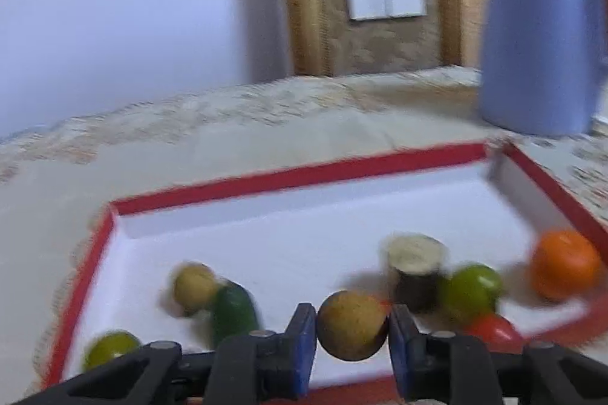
**Suppose the frame were flipped horizontally; would the small brownish round fruit at (196,285) then be leftward of the green tomato at (469,295)?**
No

**Would shoving the small brownish round fruit at (196,285) leftward bring it closer to the middle of the picture?**
No

